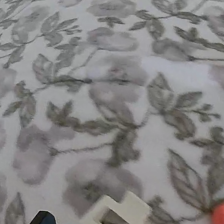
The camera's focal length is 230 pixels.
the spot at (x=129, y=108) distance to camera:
24 cm
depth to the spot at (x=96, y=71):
26 cm
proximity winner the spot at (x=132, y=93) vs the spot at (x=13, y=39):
the spot at (x=132, y=93)
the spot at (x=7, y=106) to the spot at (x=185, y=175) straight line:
22 cm
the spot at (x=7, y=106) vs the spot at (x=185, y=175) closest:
the spot at (x=185, y=175)
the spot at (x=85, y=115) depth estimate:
24 cm
